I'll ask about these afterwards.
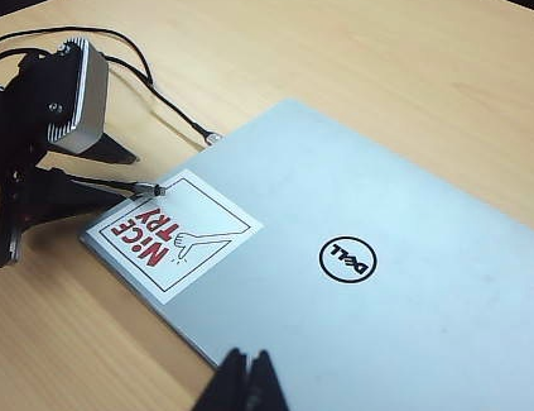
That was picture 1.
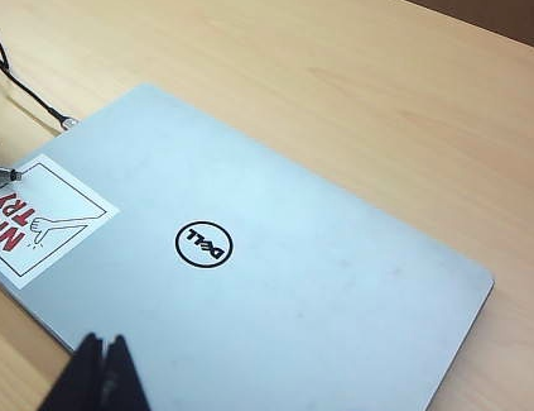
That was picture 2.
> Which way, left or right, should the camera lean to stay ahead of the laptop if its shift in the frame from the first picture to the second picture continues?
left
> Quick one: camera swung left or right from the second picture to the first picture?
left
